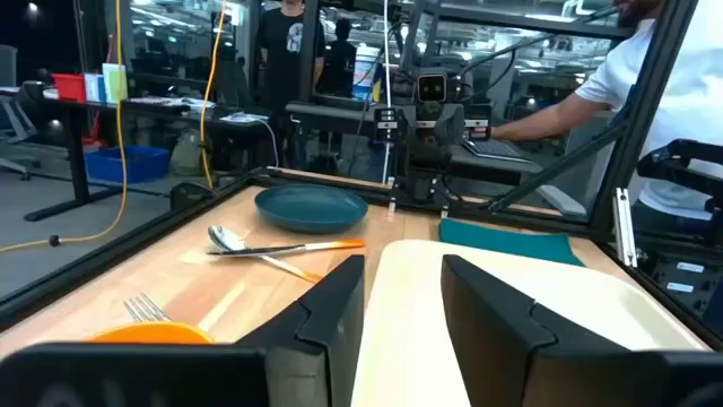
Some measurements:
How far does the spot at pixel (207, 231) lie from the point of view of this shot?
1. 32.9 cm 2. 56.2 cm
2
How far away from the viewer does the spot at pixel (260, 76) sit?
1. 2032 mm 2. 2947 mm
2
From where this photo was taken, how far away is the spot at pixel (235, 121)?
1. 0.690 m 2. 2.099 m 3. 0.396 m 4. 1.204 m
2
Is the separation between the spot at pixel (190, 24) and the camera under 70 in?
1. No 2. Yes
1
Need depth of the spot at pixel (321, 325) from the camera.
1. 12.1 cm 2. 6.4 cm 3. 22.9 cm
2
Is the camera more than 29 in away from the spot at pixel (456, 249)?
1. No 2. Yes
1
